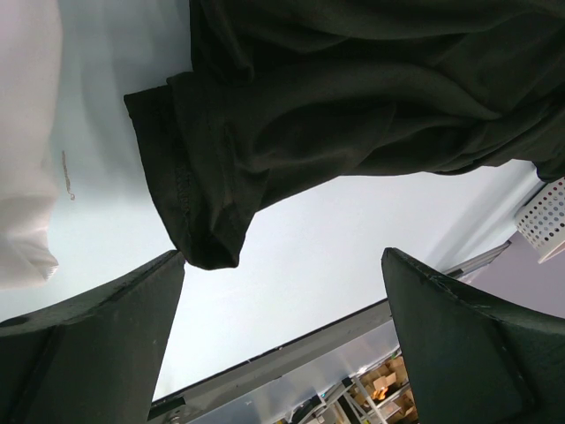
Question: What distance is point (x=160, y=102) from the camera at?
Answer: Somewhere near 12.7 centimetres.

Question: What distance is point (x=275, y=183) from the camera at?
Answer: Somewhere near 16.8 centimetres.

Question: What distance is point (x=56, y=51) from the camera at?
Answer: Somewhere near 9.5 centimetres.

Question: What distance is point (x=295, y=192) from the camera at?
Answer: Somewhere near 17.7 centimetres.

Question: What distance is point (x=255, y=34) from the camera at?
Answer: Somewhere near 12.3 centimetres.

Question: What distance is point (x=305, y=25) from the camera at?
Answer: Somewhere near 13.0 centimetres.

